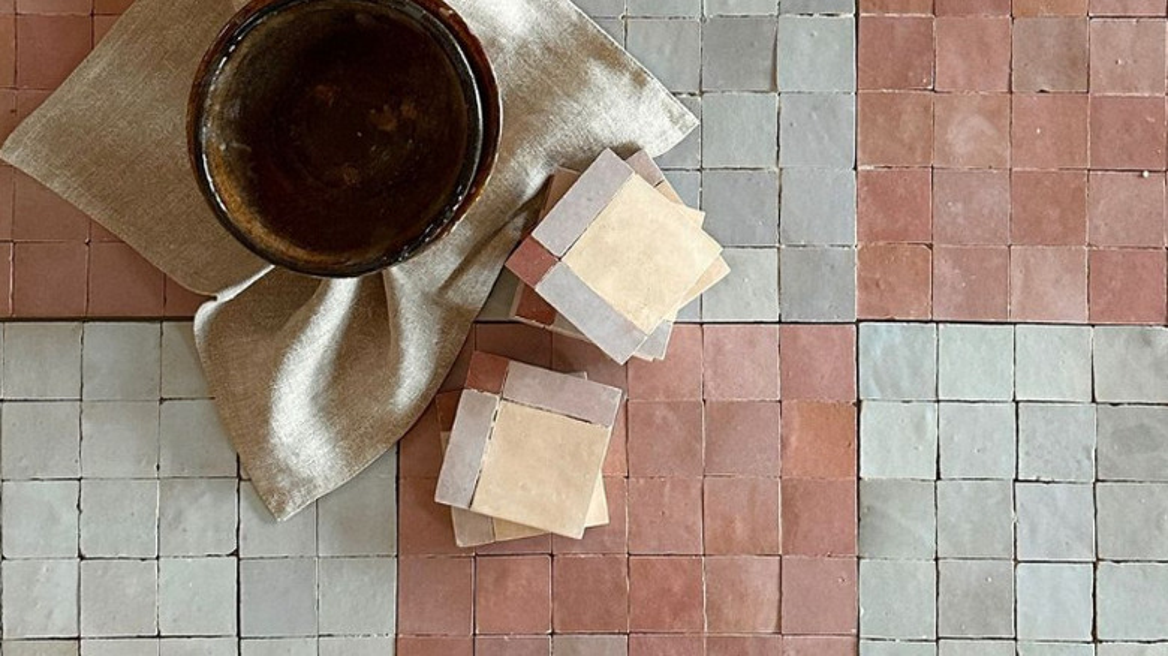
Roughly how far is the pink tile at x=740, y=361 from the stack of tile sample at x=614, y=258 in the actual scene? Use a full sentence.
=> distance from the pink tile at x=740, y=361 to the stack of tile sample at x=614, y=258 is roughly 12.4 cm
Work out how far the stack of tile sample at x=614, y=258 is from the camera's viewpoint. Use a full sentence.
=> The scene depth at the stack of tile sample at x=614, y=258 is 109.9 cm.
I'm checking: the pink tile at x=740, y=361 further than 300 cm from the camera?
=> No
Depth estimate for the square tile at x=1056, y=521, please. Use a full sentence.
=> In this image, the depth of the square tile at x=1056, y=521 is roughly 116.9 cm.
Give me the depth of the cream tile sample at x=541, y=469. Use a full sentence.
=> In this image, the depth of the cream tile sample at x=541, y=469 is roughly 112.2 cm.
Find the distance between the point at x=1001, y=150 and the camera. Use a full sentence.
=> The depth of the point at x=1001, y=150 is 116.7 cm.
